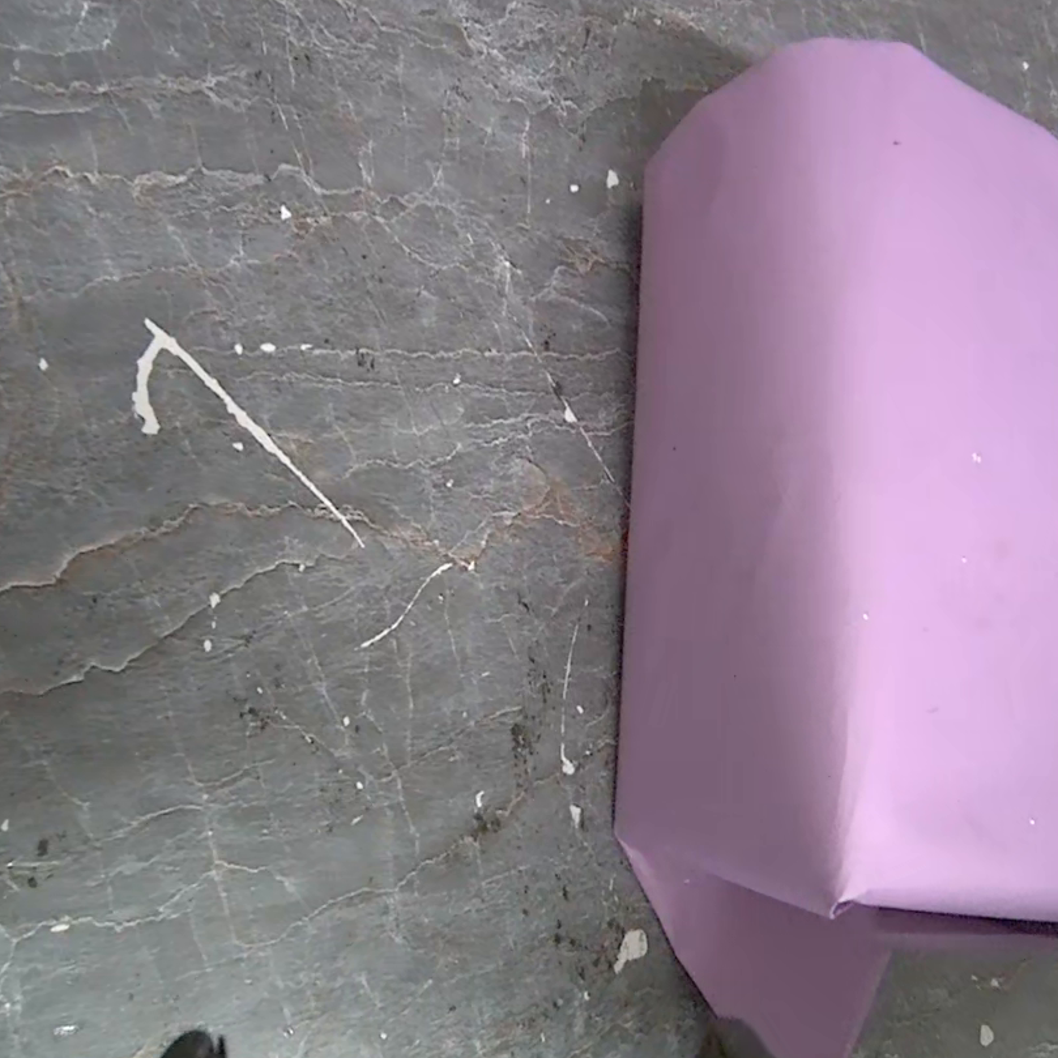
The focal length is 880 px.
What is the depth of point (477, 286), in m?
0.248
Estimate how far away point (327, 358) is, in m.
0.223
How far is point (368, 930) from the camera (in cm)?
20.8
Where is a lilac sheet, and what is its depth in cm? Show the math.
Pixel: (897, 715)
Opposite edges: (829, 41), (924, 936)
Apparent size = √((924 − 829)² + (936 − 41)²) = 900 px
Actual size ≈ 20.1 cm
Distance from the camera = focal length × actual size / apparent size = 880 × 20.1 / 900 = 19.7 cm
